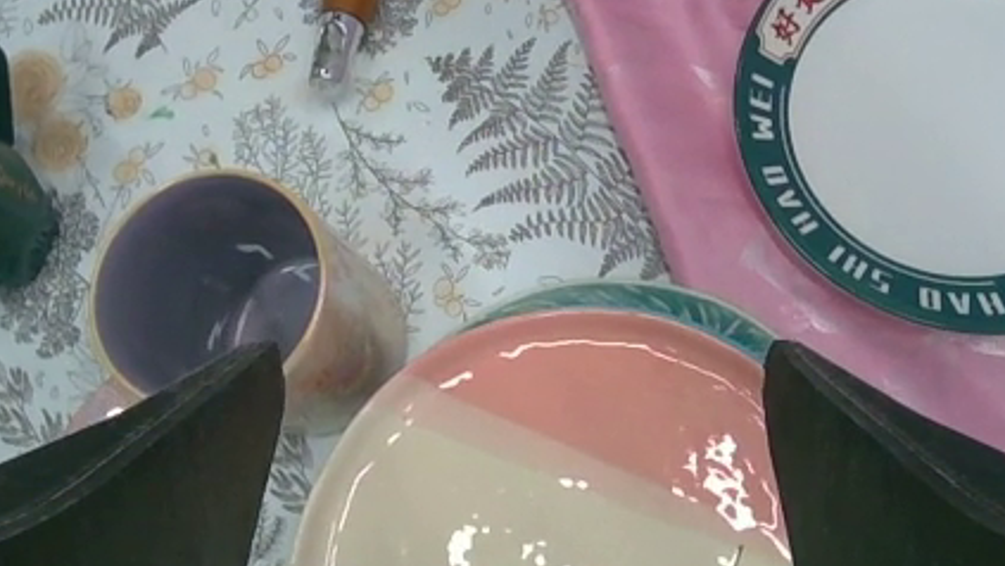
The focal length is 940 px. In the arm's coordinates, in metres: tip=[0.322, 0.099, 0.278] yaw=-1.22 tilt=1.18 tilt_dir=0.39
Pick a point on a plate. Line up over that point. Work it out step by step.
Plate: pixel (980, 110)
Where the gripper would land: (580, 465)
Offset right in the image ≈ 0.178 m
Offset up in the image ≈ 0.155 m
Image right, in the arm's axes = (cos(yaw), sin(yaw)) = (cos(-1.22), sin(-1.22)) = (0.344, -0.939)
Image up, in the arm's axes = (-sin(yaw), cos(yaw)) = (0.939, 0.344)
Move = offset right × image right + offset up × image up = 0.178 × (0.344, -0.939) + 0.155 × (0.939, 0.344) = (0.207, -0.114) m
Target = tip + move = (0.322, 0.099) + (0.207, -0.114) = (0.529, -0.015) m
Length of the move = √(0.207² + (-0.114)²) = 0.236 m
Lined up before the move (within 0.02 m)? 0.236 ≥ 0.02, so no
